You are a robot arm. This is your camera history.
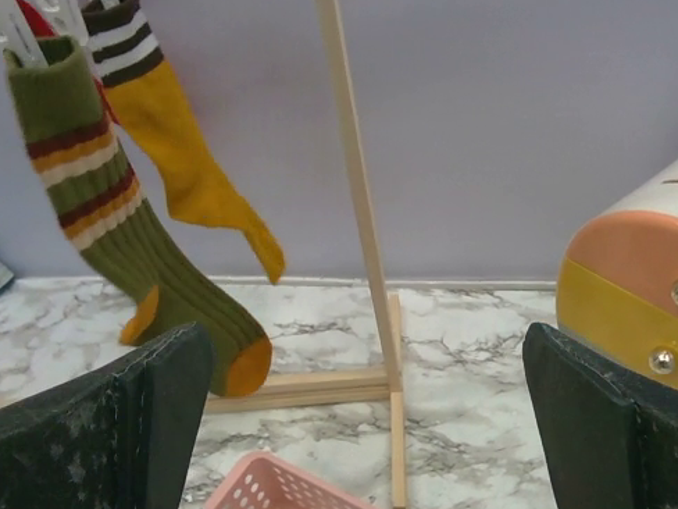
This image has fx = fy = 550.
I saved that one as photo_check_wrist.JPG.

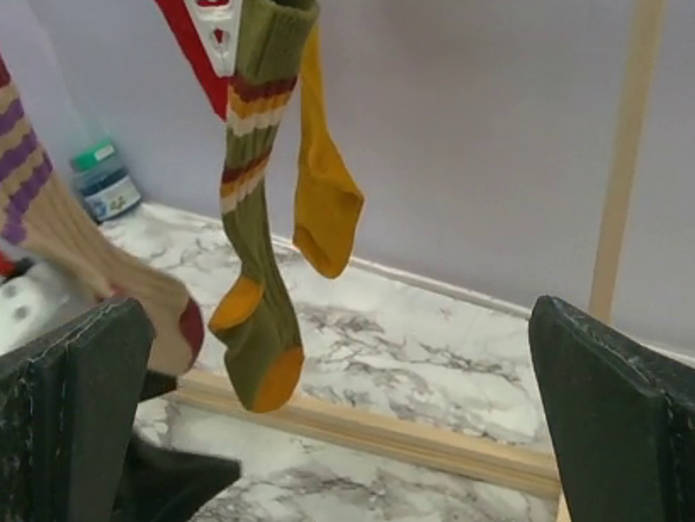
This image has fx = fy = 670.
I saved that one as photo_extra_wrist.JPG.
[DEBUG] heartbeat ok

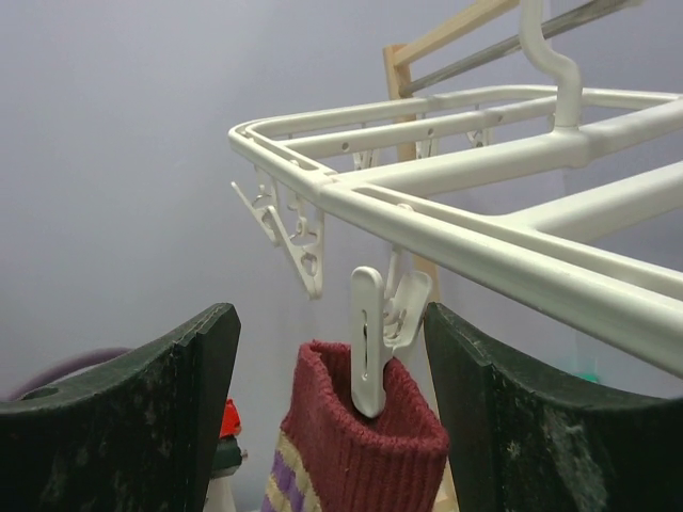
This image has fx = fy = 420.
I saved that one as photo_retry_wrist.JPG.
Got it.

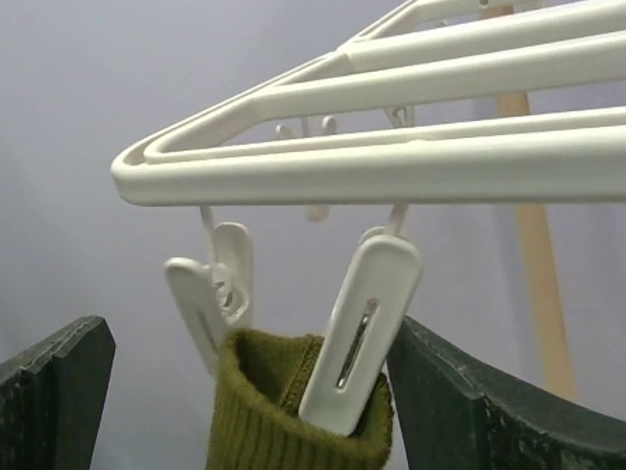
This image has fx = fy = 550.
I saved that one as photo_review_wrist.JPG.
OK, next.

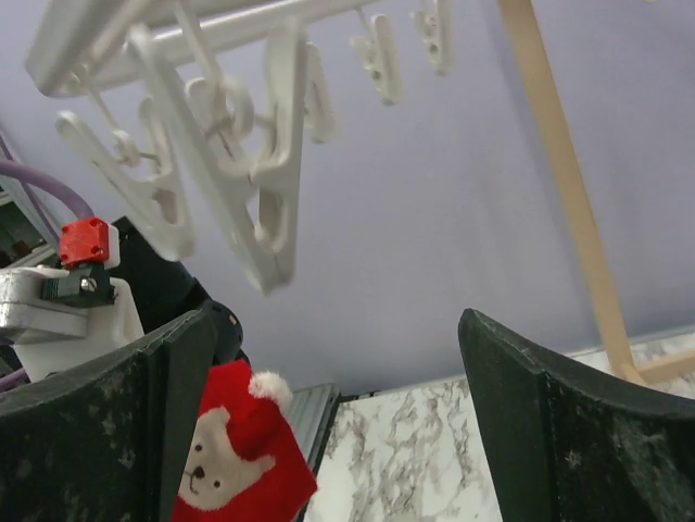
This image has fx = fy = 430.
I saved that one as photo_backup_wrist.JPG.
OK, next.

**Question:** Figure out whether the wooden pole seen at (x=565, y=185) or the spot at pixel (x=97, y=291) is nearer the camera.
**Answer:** spot at pixel (x=97, y=291)

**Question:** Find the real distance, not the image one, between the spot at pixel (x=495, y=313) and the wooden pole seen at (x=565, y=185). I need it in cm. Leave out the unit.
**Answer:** 28.2

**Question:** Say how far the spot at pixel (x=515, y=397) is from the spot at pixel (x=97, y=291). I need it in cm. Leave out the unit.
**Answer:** 16.9

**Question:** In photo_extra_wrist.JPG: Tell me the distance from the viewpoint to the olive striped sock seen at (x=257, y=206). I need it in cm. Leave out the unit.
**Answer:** 38.6

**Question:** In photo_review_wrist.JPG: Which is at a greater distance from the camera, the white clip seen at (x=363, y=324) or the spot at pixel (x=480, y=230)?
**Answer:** spot at pixel (x=480, y=230)

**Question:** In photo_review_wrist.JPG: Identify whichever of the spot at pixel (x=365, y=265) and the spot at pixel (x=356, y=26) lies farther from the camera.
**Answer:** spot at pixel (x=356, y=26)

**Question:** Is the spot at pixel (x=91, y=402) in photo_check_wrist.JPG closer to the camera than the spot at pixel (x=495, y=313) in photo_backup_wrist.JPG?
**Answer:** yes

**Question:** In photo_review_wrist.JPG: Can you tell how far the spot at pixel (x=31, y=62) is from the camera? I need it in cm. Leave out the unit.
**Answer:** 65.1

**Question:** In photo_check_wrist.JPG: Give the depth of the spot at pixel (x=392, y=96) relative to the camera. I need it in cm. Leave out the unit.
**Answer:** 56.3

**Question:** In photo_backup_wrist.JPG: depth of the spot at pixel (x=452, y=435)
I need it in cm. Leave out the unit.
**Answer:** 58.0

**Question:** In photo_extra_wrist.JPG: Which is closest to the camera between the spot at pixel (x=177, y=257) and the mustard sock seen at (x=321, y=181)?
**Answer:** mustard sock seen at (x=321, y=181)

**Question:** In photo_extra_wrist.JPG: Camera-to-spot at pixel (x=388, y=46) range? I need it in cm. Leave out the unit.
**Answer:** 56.3

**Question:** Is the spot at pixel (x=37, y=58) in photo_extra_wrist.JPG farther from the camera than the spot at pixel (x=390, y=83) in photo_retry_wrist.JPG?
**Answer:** yes

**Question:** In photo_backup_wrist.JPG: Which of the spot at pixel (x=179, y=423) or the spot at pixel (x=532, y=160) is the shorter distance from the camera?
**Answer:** spot at pixel (x=179, y=423)

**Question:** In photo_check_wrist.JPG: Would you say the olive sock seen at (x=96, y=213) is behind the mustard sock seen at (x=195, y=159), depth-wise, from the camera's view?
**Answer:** no

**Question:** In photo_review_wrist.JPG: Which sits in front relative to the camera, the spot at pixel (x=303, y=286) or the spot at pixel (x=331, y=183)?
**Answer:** spot at pixel (x=331, y=183)

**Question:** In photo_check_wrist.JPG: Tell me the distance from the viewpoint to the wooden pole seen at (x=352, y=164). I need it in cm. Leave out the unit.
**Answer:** 39.4

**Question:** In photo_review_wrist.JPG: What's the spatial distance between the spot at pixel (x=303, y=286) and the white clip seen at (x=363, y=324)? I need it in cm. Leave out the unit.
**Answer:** 55.4

